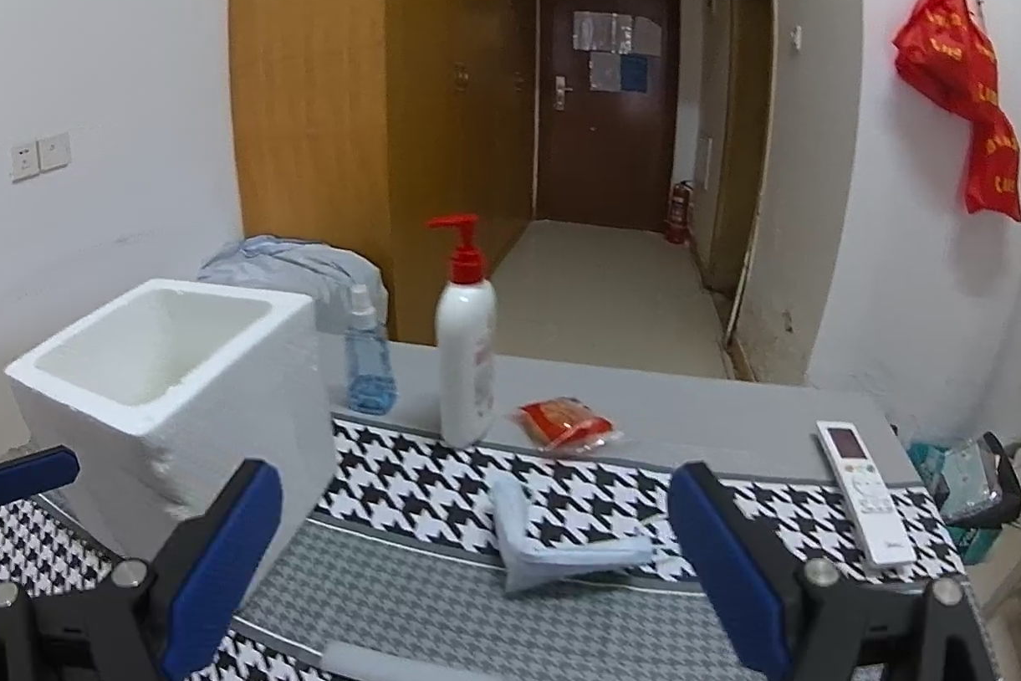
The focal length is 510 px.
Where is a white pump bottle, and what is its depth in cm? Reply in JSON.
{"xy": [467, 356], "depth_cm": 41.0}
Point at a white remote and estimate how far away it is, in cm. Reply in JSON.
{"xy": [866, 499], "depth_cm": 32.4}
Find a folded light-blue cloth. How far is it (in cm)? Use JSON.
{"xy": [533, 565], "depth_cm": 28.8}
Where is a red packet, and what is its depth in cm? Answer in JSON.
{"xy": [565, 423], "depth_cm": 44.2}
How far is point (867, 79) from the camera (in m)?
0.86
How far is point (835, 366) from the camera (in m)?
1.18
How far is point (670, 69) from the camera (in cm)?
320.9
